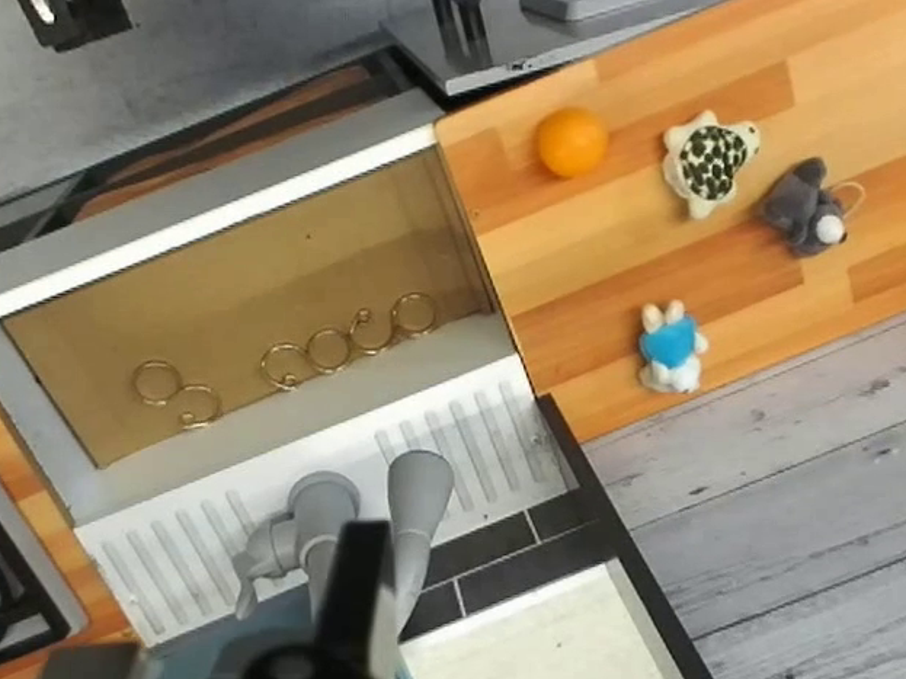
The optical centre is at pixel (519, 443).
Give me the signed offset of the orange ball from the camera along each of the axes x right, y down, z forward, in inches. (1.3, -7.6, 26.7)
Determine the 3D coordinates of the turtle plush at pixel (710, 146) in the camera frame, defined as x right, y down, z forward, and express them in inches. (5.2, -7.8, 28.1)
